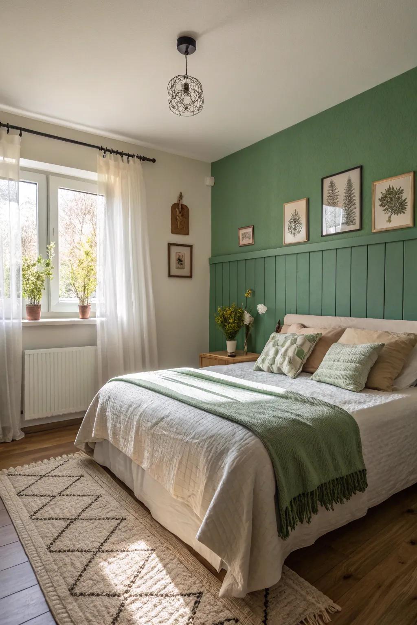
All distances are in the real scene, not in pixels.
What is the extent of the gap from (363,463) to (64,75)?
3117mm

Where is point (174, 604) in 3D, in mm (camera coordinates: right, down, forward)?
(-129, 1098, 1476)

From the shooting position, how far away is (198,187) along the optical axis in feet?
14.9

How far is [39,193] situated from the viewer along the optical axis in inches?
146

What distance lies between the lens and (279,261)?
12.3ft

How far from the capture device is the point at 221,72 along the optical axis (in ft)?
9.04

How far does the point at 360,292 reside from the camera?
3057 mm

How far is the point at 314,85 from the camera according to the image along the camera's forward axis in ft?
9.57

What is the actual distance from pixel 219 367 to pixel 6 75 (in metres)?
2.66

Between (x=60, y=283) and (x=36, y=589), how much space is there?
9.01 ft

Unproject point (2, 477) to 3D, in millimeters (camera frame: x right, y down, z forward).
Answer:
(-1317, 1059, 2510)

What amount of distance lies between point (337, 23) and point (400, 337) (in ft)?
6.22

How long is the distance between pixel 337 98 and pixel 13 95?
2555 mm

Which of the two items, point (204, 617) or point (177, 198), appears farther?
point (177, 198)

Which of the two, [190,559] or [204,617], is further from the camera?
[190,559]

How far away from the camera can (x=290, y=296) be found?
3.64m

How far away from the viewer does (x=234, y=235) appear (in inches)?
169

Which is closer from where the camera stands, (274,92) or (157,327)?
(274,92)

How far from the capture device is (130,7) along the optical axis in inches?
84.1

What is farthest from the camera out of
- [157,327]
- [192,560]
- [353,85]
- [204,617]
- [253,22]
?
[157,327]

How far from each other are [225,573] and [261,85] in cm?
308

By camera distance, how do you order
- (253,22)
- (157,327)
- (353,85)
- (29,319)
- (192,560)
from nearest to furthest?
(192,560)
(253,22)
(353,85)
(29,319)
(157,327)

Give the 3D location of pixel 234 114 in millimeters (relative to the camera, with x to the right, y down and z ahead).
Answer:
(228, -1716, 3404)
